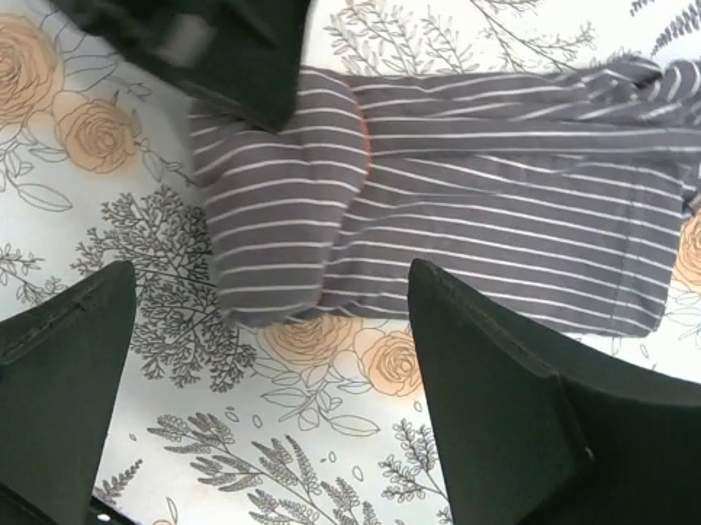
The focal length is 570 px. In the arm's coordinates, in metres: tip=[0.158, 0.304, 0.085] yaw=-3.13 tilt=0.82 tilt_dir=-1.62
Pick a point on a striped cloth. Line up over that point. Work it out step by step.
Striped cloth: at (552, 189)
Spot straight below the gripper: (265, 256)
Error right in the picture ~ 0.115 m
Error up in the picture ~ 0.021 m
Picture right, in the arm's axes = (cos(yaw), sin(yaw)) = (cos(-3.13), sin(-3.13)) = (-1.000, -0.012)
Picture up, in the arm's axes = (-sin(yaw), cos(yaw)) = (0.012, -1.000)
Move = error right * picture right + error up * picture up = 0.115 * (-1.000, -0.012) + 0.021 * (0.012, -1.000) = (-0.115, -0.022) m
New position = tip + move = (0.158, 0.304) + (-0.115, -0.022) = (0.043, 0.282) m
Length of the move = sqrt((-0.115)**2 + (-0.022)**2) = 0.117 m
Already lined up (within 0.02 m)? 0.117 >= 0.02, so no
